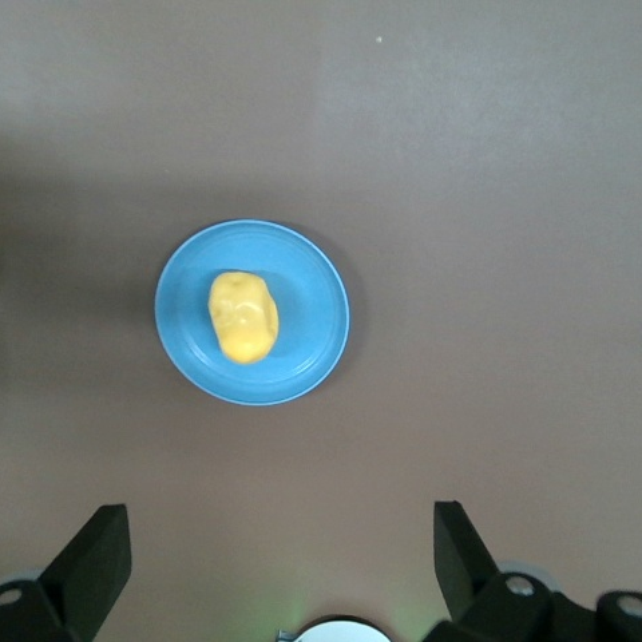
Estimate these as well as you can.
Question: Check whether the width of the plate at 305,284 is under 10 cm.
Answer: nope

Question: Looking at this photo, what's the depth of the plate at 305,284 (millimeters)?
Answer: approx. 529 mm

